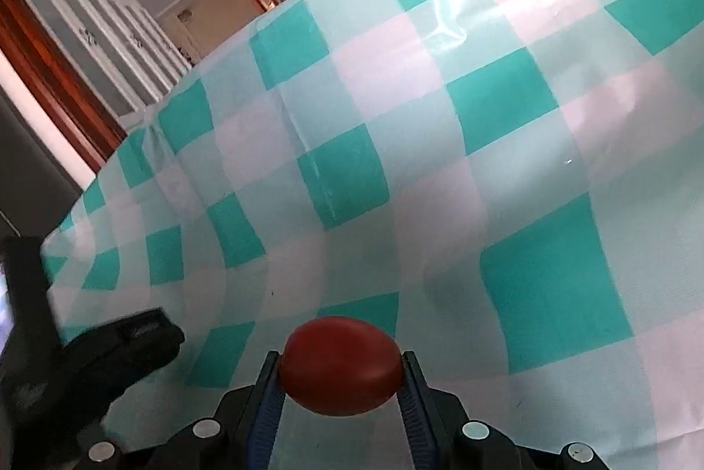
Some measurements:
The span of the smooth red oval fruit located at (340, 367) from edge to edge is 4 cm.
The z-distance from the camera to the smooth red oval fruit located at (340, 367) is 11 cm.
